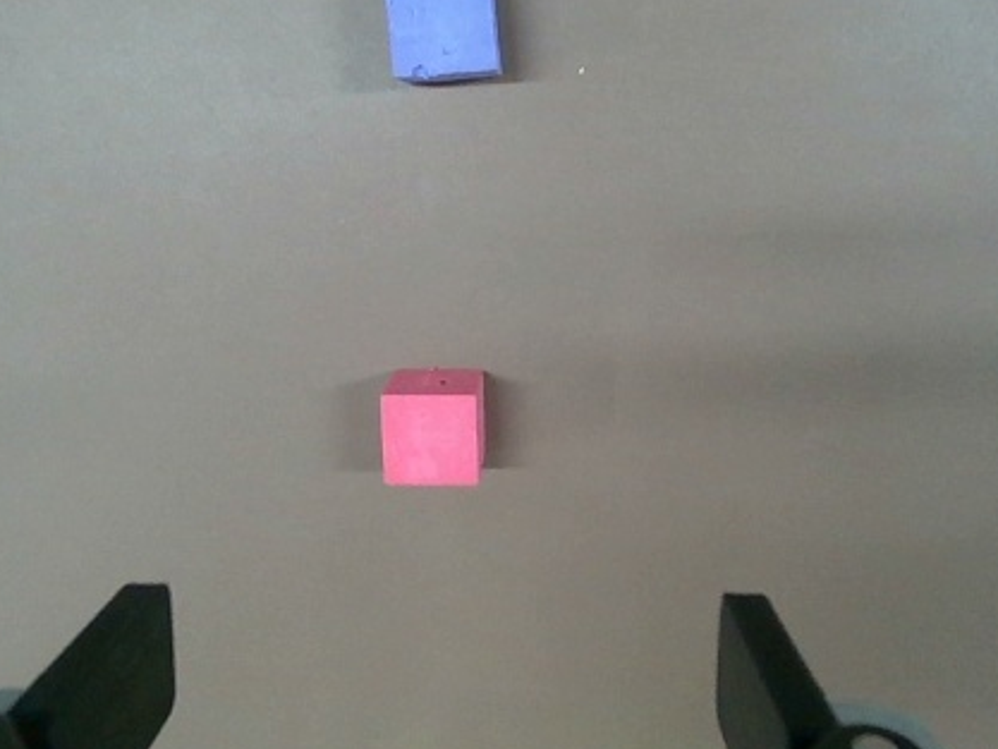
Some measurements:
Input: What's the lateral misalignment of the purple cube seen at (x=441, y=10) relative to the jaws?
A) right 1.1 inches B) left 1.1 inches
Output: B) left 1.1 inches
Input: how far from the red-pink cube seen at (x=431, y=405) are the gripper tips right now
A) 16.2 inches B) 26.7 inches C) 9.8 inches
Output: A) 16.2 inches
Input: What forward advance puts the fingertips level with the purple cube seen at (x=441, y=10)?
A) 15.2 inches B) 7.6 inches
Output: A) 15.2 inches
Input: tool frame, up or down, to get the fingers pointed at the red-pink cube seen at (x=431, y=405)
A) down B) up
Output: A) down
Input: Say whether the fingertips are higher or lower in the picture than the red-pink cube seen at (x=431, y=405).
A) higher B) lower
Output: B) lower
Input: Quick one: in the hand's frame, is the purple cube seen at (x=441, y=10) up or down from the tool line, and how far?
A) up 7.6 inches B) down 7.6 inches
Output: A) up 7.6 inches
